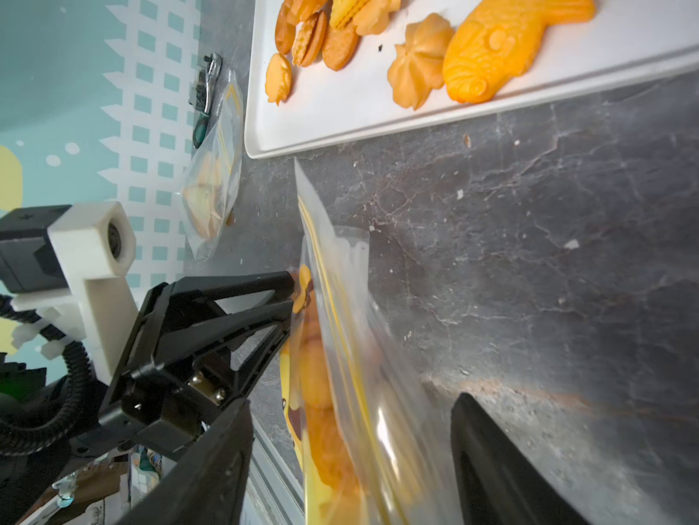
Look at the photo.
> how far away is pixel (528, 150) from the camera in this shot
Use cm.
12.8cm
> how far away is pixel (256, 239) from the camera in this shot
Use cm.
34.6cm
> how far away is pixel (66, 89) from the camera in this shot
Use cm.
54.0cm
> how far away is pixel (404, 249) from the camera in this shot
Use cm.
17.9cm
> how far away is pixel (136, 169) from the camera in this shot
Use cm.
62.9cm
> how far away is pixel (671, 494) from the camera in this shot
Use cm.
9.6cm
